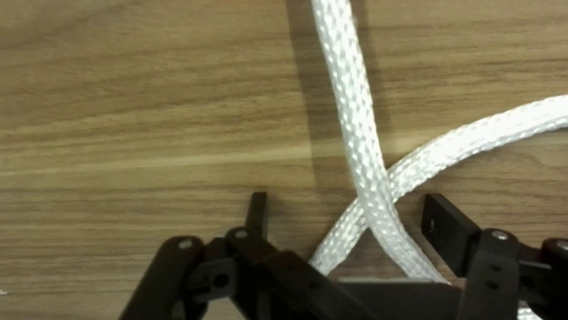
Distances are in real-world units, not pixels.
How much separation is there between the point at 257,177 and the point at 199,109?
4.2cm

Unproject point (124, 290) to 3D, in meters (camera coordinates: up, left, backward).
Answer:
(-0.073, 0.092, -0.186)

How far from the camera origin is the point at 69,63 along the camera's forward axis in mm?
144

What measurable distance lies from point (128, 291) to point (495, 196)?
0.666 feet

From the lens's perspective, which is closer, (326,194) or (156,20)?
(156,20)

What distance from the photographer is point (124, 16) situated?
137 millimetres

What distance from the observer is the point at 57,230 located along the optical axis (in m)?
0.174

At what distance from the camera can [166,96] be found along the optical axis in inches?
5.82

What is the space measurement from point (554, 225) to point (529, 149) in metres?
0.046

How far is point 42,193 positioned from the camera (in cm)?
16.6

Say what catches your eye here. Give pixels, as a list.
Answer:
- white rope (373,191)

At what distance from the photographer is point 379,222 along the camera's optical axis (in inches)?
5.67

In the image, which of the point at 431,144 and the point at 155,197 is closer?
the point at 431,144

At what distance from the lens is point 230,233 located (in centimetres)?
11.8

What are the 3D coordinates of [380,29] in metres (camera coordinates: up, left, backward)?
(0.055, -0.040, -0.136)

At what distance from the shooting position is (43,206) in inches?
6.66

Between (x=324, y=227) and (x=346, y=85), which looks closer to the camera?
(x=346, y=85)

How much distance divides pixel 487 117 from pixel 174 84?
142 mm
